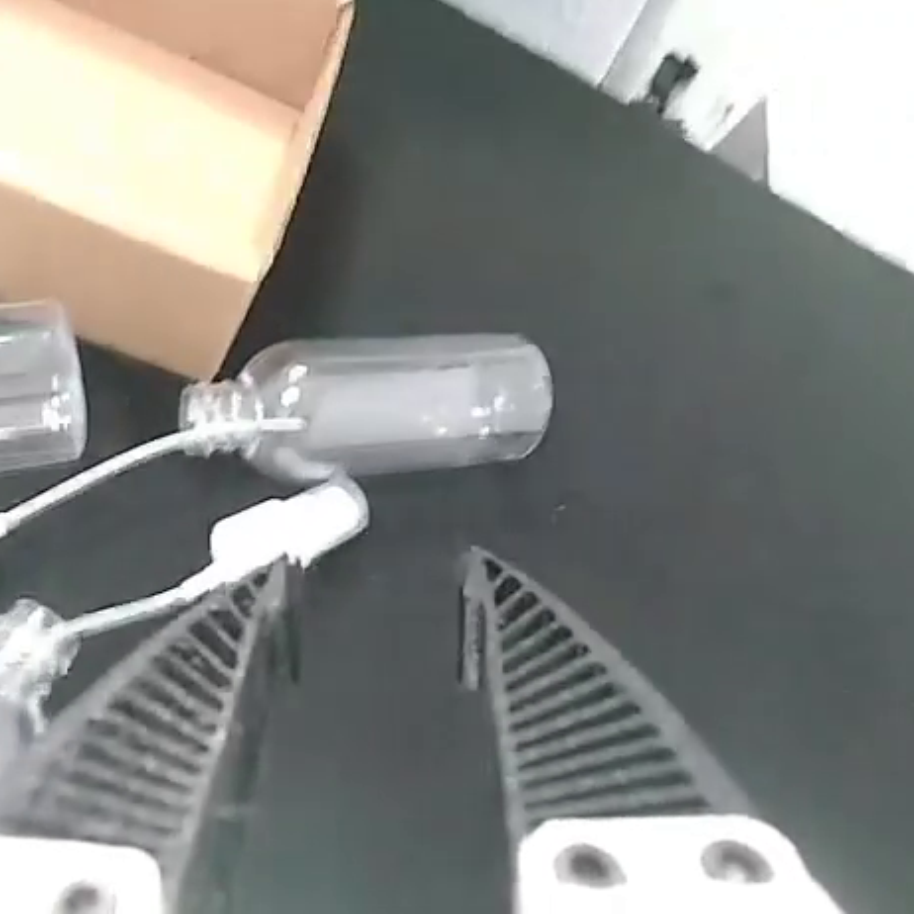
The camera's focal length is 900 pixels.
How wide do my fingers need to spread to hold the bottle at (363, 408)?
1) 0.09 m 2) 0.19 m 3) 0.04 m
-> 3
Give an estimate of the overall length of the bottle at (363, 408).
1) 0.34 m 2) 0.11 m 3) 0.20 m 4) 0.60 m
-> 2
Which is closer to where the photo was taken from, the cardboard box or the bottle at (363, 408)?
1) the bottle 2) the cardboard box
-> 1
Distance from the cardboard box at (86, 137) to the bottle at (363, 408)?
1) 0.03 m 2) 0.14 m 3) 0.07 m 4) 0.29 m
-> 2
